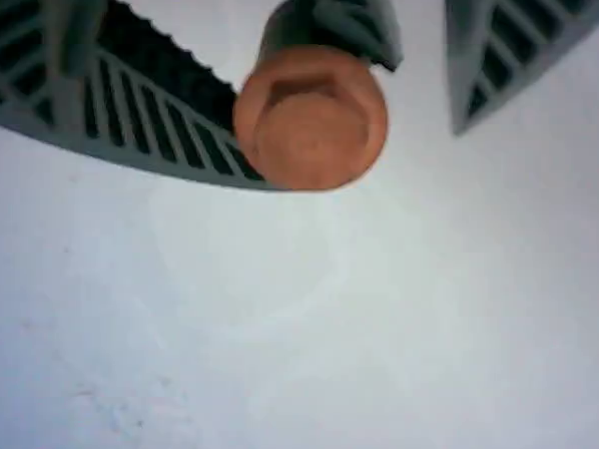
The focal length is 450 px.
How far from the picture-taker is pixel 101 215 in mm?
245

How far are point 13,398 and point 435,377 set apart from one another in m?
0.24

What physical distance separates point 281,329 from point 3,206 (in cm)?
16.5

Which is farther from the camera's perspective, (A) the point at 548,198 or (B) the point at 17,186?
(A) the point at 548,198

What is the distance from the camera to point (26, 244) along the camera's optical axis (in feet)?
0.77

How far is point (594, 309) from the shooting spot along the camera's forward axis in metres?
0.33

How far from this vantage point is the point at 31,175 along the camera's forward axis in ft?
0.78

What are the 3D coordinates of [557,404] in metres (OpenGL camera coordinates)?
(0.178, -0.124, -0.325)

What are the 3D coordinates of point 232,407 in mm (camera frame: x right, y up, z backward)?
(-38, -105, -263)

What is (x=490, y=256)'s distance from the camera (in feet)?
1.02

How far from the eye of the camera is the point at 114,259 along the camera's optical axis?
0.809 feet

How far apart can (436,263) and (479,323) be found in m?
0.05

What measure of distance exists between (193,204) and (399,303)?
14.2cm

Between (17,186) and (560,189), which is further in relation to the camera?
(560,189)

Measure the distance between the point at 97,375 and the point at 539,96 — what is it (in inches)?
13.12

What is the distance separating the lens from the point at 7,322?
0.761 ft

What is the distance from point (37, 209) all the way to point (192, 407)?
0.449 feet

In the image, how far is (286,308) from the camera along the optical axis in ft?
0.89

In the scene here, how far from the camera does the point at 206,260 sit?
0.853 feet

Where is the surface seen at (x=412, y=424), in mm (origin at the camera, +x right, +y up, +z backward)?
(70, -125, -293)
